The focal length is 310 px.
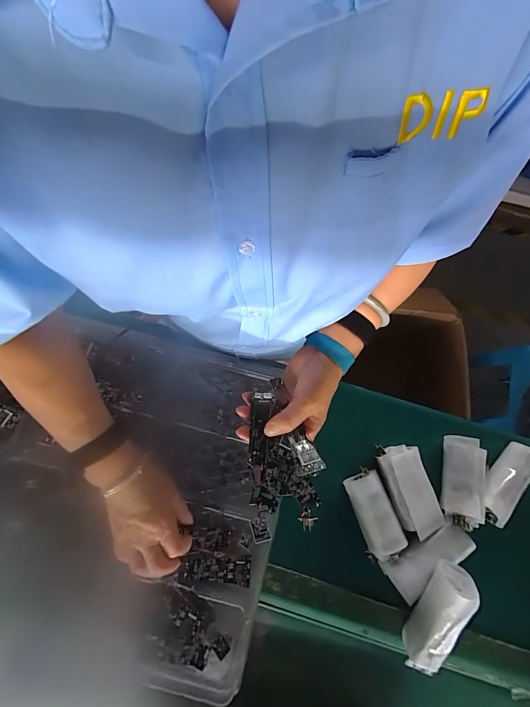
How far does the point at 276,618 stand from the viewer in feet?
1.515

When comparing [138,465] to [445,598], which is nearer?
[138,465]

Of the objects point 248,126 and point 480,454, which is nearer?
point 248,126

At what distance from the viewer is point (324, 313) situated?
289 mm

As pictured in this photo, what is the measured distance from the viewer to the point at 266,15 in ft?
0.365

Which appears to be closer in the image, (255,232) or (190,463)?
(255,232)

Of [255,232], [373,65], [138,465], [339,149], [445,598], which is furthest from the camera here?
[445,598]

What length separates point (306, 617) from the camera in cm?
45.6

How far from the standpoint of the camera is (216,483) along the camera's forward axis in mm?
433

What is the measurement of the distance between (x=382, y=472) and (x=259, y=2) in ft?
1.695

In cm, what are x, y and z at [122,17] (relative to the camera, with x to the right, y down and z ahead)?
(-4.8, -11.3, 10.4)

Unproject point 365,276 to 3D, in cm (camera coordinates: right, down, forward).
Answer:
(8.3, -6.4, 25.6)

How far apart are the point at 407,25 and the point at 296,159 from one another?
69 millimetres

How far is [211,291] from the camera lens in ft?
0.816

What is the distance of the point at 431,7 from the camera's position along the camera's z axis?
137mm

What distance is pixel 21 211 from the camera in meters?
0.188

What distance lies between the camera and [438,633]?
38.9 centimetres

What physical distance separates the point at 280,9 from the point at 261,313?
20.8cm

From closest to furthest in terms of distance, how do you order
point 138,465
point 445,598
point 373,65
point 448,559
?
point 373,65
point 138,465
point 445,598
point 448,559

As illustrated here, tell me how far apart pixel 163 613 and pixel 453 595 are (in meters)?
0.362

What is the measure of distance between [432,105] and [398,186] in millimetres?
42

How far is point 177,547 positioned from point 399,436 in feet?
1.378

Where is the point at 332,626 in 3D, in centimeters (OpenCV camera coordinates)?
(10.0, 40.0, 45.5)
